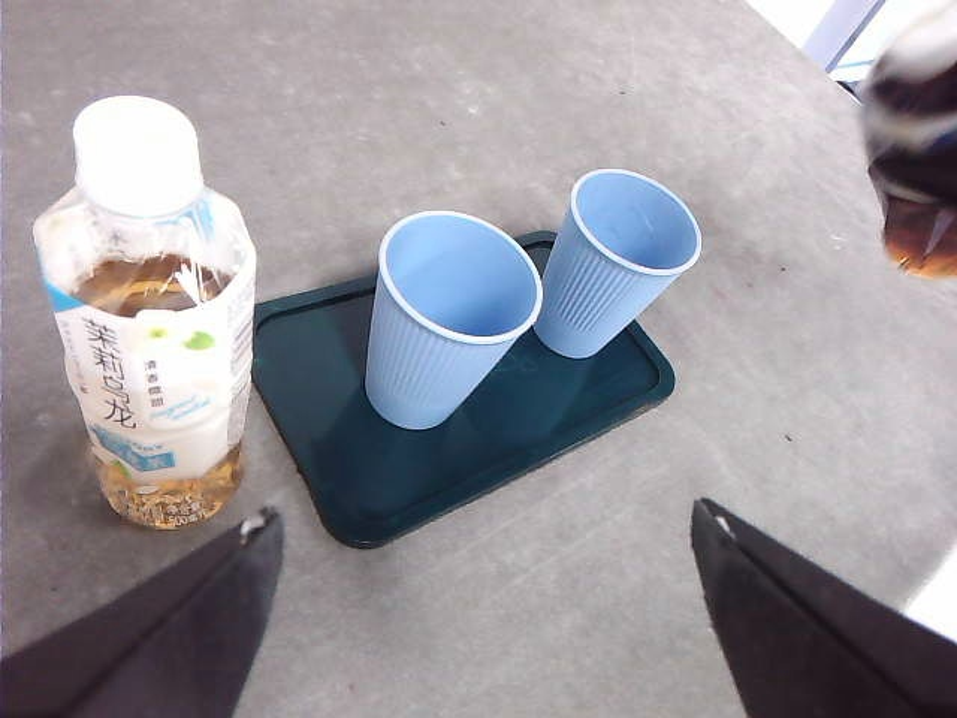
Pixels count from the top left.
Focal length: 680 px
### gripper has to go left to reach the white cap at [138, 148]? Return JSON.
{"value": true}

